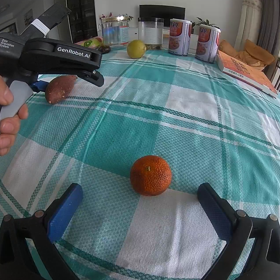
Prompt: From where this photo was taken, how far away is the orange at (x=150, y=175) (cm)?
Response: 9.2

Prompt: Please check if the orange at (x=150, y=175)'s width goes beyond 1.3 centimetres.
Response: Yes.

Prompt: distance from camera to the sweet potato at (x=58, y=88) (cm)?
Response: 16.7

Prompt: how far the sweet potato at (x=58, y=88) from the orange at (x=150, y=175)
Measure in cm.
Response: 18.6

